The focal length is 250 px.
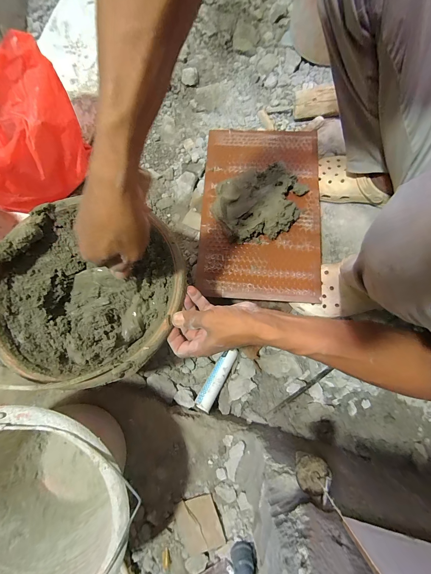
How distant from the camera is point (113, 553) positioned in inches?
10.46

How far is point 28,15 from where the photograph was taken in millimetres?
634

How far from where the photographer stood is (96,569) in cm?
28.0

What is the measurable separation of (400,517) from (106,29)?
0.531 meters

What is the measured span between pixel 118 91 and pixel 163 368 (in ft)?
1.518

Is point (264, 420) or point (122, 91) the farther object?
point (264, 420)

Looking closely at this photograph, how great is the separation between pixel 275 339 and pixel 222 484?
0.942 feet

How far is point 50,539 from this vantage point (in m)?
0.361

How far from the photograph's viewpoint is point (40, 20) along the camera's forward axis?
0.648 m

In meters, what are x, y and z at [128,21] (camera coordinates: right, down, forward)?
(-0.058, -0.177, 0.168)

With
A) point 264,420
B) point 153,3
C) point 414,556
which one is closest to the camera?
point 153,3

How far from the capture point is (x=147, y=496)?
426 mm

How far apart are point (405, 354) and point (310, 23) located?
767 millimetres

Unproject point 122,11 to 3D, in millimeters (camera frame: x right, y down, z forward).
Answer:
(-61, -182, 166)

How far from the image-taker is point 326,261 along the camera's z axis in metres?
0.571

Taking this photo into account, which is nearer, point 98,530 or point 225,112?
point 98,530

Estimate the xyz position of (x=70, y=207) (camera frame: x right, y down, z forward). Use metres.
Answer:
(-0.217, -0.118, 0.377)

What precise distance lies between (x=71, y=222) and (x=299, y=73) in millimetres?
714

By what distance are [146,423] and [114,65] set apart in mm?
480

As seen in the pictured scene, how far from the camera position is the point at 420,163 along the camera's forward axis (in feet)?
1.198

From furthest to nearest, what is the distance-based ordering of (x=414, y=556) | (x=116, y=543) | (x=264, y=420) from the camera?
(x=264, y=420) > (x=116, y=543) > (x=414, y=556)

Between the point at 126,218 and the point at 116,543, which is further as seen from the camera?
the point at 116,543

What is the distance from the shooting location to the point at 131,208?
0.227 m
